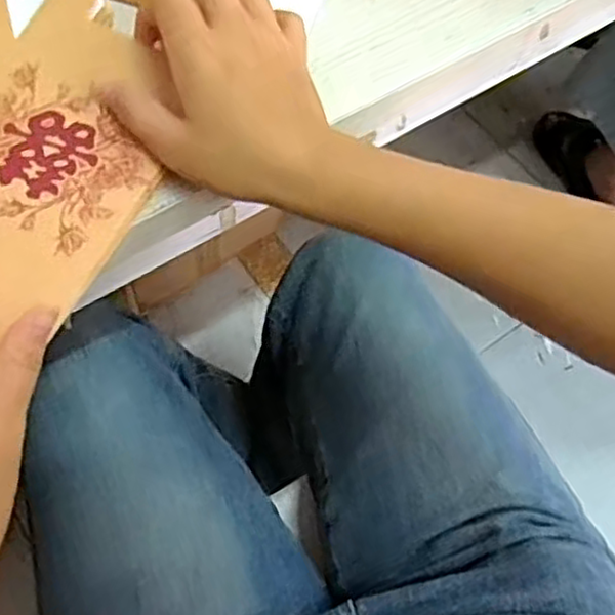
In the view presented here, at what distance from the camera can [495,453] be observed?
1.607 ft

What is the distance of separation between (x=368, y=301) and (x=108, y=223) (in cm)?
27.3

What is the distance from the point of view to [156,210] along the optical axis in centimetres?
34.6

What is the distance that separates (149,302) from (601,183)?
75.3 cm

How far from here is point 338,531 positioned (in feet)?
1.65

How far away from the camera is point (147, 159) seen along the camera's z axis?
0.34 meters

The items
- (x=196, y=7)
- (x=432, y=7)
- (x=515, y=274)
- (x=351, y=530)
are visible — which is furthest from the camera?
(x=351, y=530)

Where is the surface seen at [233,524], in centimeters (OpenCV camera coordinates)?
(-4.7, 13.7, 48.1)

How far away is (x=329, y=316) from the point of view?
57.8 centimetres

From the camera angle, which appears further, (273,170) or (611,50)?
(611,50)

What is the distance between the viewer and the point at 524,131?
127.0 cm

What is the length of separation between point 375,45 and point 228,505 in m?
0.30

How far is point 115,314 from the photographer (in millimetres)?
597

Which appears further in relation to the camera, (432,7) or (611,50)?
(611,50)

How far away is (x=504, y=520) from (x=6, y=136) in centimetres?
35.0

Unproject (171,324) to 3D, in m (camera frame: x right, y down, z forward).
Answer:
(-0.202, 0.024, 1.102)

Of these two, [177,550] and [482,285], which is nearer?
[482,285]

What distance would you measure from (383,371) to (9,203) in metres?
0.30

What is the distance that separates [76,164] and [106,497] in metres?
0.24

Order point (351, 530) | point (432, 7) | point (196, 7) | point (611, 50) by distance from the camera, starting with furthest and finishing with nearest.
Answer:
point (611, 50)
point (351, 530)
point (432, 7)
point (196, 7)

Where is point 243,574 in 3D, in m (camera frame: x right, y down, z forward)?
(-0.039, 0.160, 0.459)

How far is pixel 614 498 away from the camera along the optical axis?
99.8 cm

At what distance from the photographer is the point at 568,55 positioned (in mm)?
1328
